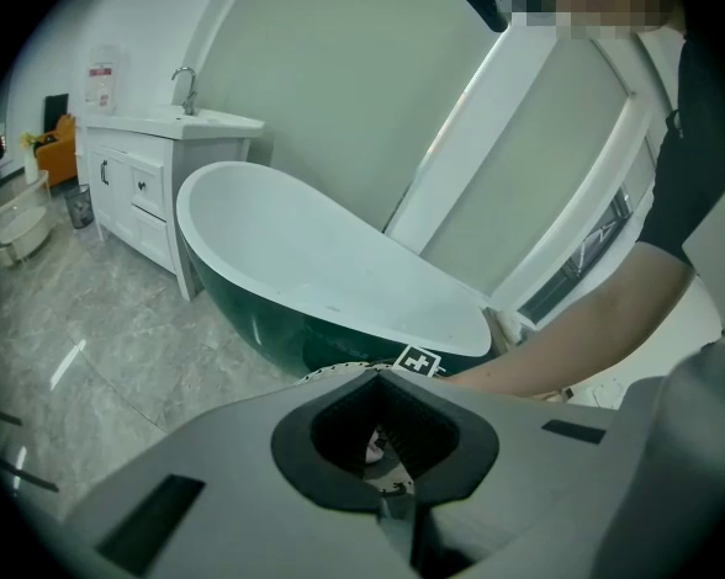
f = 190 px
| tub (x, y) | [315, 266] |
